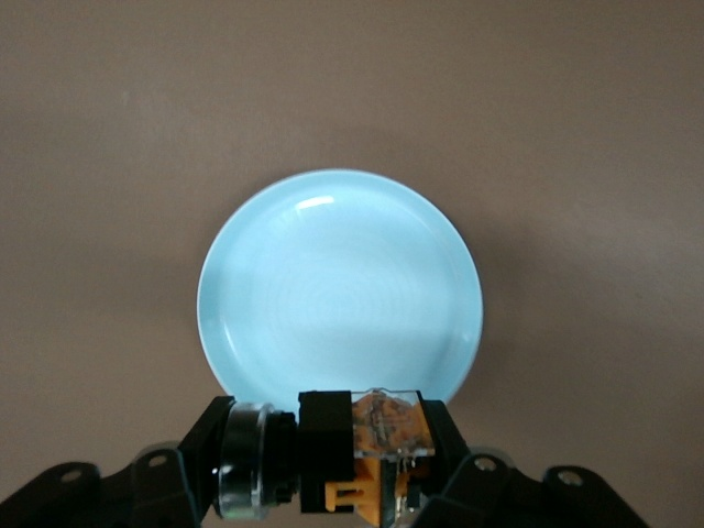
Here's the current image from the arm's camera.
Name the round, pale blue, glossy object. A plate.
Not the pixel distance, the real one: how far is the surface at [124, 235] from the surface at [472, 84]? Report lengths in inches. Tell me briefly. Roughly 9.9 inches in a straight line.
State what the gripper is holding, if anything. It appears to be holding a small black and orange component with a clear plastic part and a metal ring.
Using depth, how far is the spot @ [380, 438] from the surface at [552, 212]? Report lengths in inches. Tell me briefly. Best guess: 8.5 inches.
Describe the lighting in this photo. The lighting is dim and uneven, with darker corners and a small bright reflection near the middle.
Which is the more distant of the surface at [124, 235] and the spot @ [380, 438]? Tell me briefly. The surface at [124, 235].
